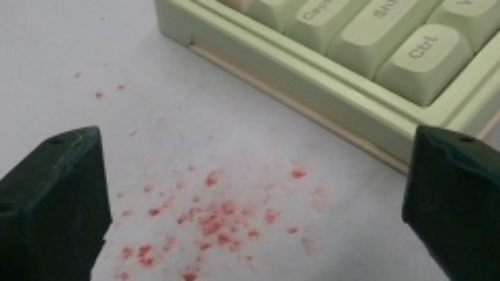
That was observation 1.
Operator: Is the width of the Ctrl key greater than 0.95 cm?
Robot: Yes
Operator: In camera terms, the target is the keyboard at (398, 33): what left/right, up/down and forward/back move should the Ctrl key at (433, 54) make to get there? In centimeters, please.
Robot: left: 0.6, up: 0.9, forward: 0.9
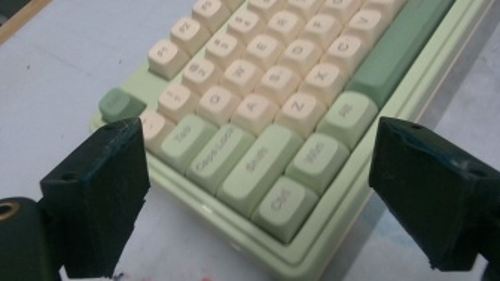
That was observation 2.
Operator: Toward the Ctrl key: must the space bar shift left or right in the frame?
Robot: left
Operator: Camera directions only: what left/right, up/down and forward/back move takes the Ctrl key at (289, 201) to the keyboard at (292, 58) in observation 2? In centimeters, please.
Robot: right: 0.6, up: 6.4, forward: 3.3
